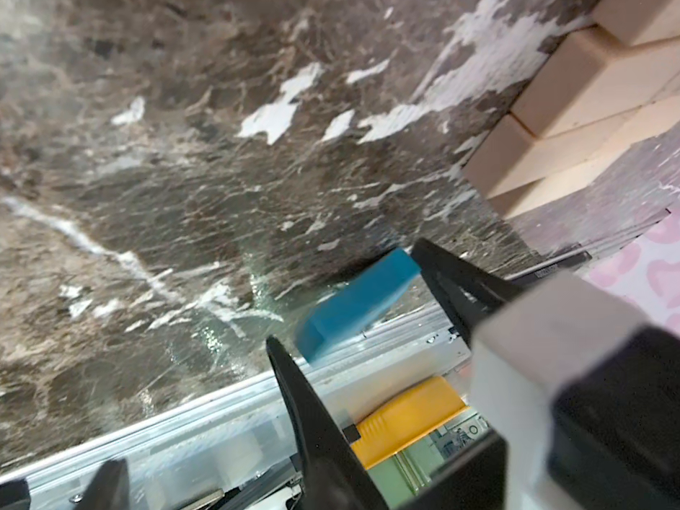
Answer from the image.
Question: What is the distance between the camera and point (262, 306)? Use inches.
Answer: 8.2in from the camera.

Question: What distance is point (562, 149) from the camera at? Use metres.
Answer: The depth is 0.200m.

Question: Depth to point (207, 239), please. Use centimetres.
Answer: Roughly 13.7cm from the viewpoint.

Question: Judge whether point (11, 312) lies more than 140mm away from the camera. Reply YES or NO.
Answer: NO

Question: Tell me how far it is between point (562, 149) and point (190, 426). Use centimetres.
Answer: Around 25.8cm, point to point.

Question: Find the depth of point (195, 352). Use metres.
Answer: The camera is 0.208m from point (195, 352).

